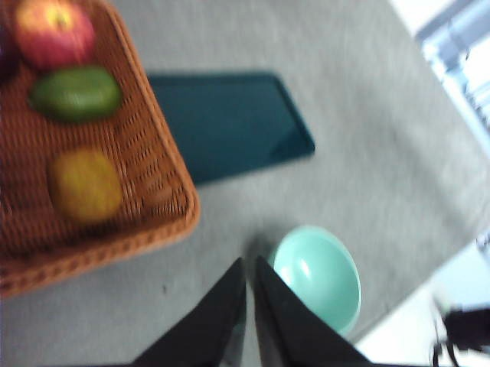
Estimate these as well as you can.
Input: Say right or left: which way should the red apple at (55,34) move to be centred horizontally in this photo?
Output: right
Input: So if the green fruit at (79,95) were to go to where the red apple at (55,34) is, what's that move in the camera's left/right, up/down and forward/back? Report lengths in cm.
Output: left 1.9, up 5.5, back 0.7
Input: Gripper fingertips to the brown wicker basket at (44,248), straight line: more than 52 cm? Yes or no?
Output: No
